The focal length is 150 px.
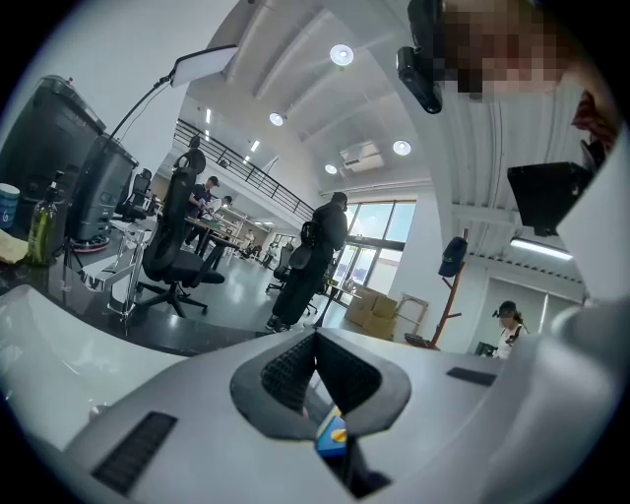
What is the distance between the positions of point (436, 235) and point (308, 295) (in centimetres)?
392.1

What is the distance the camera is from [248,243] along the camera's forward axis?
6.05 meters

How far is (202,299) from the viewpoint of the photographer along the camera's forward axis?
52.18 inches

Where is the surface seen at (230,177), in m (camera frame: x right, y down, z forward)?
(-2.926, -2.679, 4.523)

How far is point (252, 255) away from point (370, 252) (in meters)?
4.80

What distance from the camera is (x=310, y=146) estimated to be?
5.59 m

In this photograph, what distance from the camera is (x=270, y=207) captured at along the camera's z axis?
18.505ft

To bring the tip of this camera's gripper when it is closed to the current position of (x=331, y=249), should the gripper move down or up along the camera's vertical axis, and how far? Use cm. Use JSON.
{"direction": "up", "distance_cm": 9.0}

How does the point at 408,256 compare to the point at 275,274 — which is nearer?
the point at 275,274

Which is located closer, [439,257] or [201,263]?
[201,263]

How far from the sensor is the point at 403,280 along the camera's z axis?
3.63 metres

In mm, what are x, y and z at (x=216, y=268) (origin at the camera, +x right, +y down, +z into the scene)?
(-1661, 255, 2259)

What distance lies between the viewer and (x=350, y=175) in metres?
5.98

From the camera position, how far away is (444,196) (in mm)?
1568

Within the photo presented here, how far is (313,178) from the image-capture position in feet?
22.12

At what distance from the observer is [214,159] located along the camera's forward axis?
4.27 m

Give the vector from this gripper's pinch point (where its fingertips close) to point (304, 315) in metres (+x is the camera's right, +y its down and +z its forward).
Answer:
(-0.165, 1.031, 2.355)

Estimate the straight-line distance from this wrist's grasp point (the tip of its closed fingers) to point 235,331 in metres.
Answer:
0.35

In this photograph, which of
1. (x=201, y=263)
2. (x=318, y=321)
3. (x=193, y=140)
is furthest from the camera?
(x=193, y=140)

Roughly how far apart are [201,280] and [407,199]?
18.689 feet

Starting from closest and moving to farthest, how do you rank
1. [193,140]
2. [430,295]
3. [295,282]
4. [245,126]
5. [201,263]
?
[201,263], [295,282], [430,295], [193,140], [245,126]

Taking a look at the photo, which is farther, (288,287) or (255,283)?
(255,283)

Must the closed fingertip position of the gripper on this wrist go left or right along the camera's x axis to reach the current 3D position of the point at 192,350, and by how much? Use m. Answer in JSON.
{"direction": "left", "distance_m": 0.240}

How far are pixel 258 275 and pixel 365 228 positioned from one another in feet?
13.74

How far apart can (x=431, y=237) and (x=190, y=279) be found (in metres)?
4.79

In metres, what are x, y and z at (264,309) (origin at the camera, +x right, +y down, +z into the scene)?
(-0.691, 0.789, 1.948)

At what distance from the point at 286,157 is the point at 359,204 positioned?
12.504 ft
